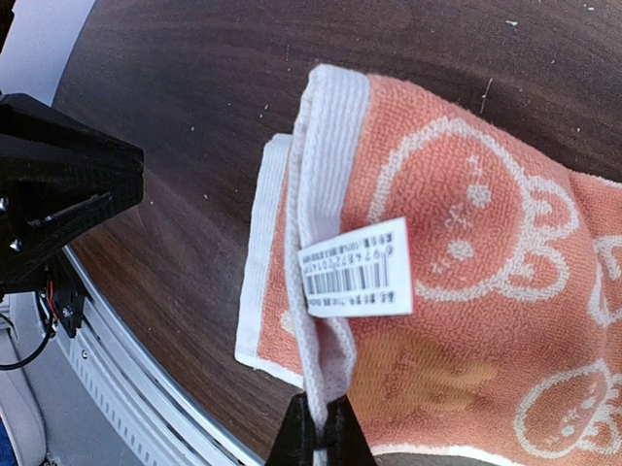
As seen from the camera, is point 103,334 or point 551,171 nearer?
point 551,171

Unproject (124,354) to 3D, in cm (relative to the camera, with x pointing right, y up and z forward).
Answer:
(-16.1, -10.5, 23.3)

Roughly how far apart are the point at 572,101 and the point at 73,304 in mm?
409

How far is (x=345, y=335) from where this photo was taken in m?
0.081

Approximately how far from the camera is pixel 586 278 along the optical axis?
0.269 ft

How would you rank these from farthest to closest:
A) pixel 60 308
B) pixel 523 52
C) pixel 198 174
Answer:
pixel 60 308 > pixel 198 174 > pixel 523 52

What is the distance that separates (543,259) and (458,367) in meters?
0.045

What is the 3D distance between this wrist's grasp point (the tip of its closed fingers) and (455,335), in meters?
0.048

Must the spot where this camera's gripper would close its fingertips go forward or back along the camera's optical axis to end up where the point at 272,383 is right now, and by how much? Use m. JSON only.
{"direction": "forward", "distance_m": 0.080}

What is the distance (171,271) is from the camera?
0.676 feet

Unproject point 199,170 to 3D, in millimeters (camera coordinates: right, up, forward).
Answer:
(-72, 38, 195)

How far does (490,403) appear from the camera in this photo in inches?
3.76

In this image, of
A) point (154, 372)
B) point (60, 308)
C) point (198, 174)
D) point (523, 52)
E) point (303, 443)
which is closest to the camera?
point (303, 443)

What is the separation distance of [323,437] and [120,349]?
24.0 centimetres

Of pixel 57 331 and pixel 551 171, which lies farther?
pixel 57 331

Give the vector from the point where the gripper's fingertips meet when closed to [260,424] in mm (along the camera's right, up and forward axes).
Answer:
(-35, -64, 83)

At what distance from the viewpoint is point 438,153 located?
8.8 cm

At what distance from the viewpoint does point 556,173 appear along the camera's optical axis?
0.090 metres

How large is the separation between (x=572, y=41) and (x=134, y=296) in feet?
1.056

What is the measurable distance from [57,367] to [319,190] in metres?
0.442

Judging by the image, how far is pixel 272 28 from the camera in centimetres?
17.4

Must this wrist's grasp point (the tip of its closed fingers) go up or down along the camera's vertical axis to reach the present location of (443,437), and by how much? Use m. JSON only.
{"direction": "down", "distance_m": 0.026}

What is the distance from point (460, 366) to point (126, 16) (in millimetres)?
399

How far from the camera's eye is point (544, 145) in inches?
4.52

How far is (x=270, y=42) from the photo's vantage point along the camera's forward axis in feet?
0.571

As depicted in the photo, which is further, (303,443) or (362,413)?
(362,413)

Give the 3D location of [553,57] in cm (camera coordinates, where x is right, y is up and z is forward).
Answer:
(11.0, 8.0, 11.0)
